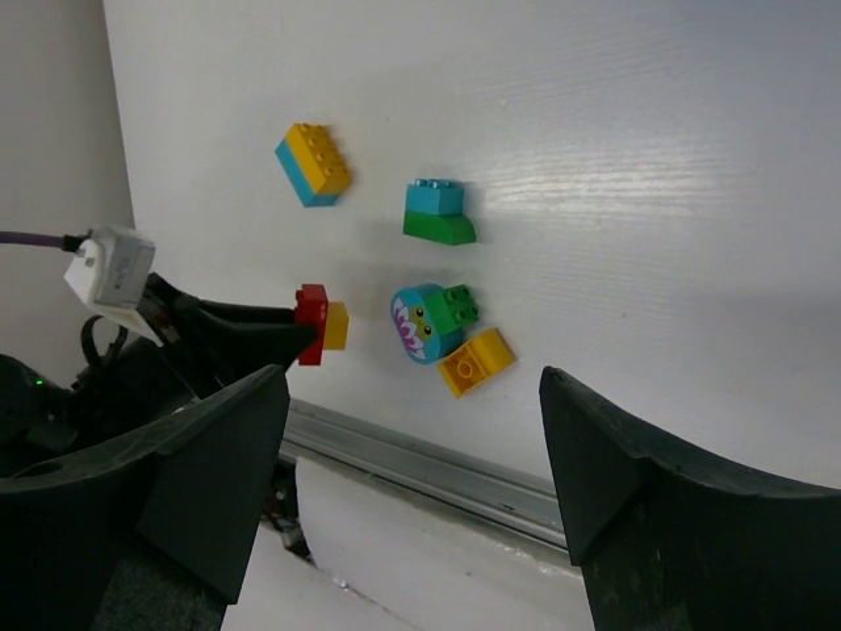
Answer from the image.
To touch the red lego @ <310, 309> and then the small green brick @ <451, 308>, should the gripper travel to the left or right?
[A] right
[B] left
Answer:
A
From the wrist camera's view, which side of the yellow brick @ <310, 143> faces toward the gripper: right or left?
[A] right
[B] left
Answer:
A
Shifting my gaze from the small green brick @ <451, 308> to the red lego @ <310, 309> in this shot, do my eyes move left or right?
[A] right
[B] left
Answer:
B
